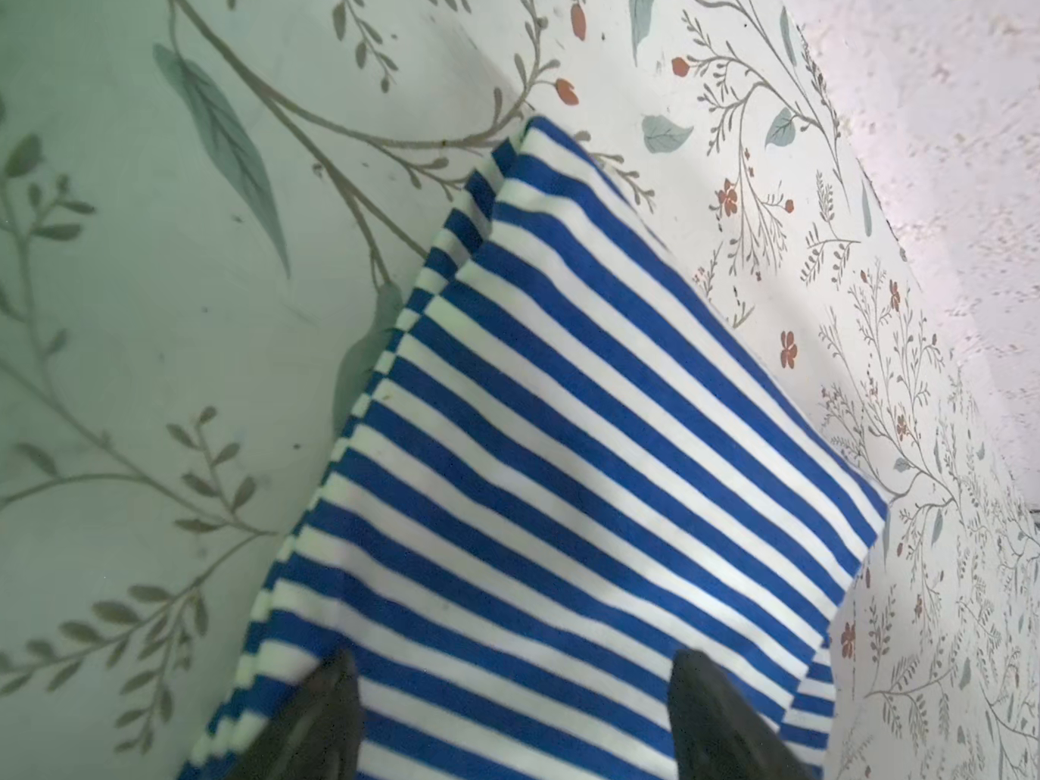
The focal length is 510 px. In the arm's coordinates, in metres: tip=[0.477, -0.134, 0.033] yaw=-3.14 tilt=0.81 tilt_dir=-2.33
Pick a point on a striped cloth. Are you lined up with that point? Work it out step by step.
Striped cloth: pixel (586, 503)
Where the gripper would land if lowered straight down: (471, 652)
Offset right in the picture ≈ 0.028 m
Offset up in the picture ≈ 0.028 m
Picture right, in the arm's axes = (cos(yaw), sin(yaw)) = (cos(-3.14), sin(-3.14)) = (-1.000, -0.002)
Picture up, in the arm's axes = (-sin(yaw), cos(yaw)) = (0.002, -1.000)
Move = offset right * picture right + offset up * picture up = 0.028 * (-1.000, -0.002) + 0.028 * (0.002, -1.000) = (-0.028, -0.028) m
Goal = tip + move = (0.477, -0.134) + (-0.028, -0.028) = (0.449, -0.162) m
Length of the move = sqrt((-0.028)^2 + (-0.028)^2) = 0.040 m
Lined up (within 0.02 m)? 0.040 >= 0.02, so no
